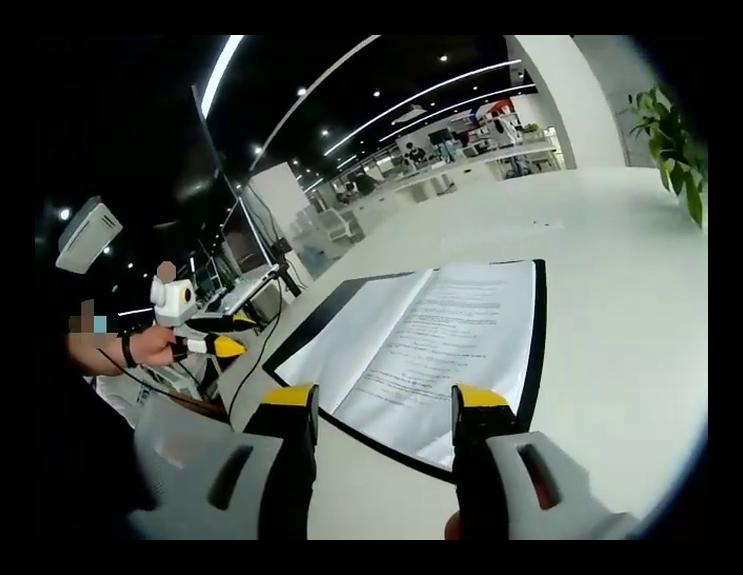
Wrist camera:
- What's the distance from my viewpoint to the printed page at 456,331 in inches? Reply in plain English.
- The printed page at 456,331 sits about 9.9 inches away.
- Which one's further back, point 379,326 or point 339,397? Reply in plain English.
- Point 379,326, by depth.
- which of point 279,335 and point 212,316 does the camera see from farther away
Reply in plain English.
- My answer is point 279,335.
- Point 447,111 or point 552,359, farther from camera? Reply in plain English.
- That's point 447,111.
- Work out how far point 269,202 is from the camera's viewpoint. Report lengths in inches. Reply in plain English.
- I'd say 151.0 inches.
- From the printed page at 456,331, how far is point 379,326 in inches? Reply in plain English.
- Looks like 5.0 inches.
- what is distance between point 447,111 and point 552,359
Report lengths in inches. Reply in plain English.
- Around 232.5 inches, point to point.
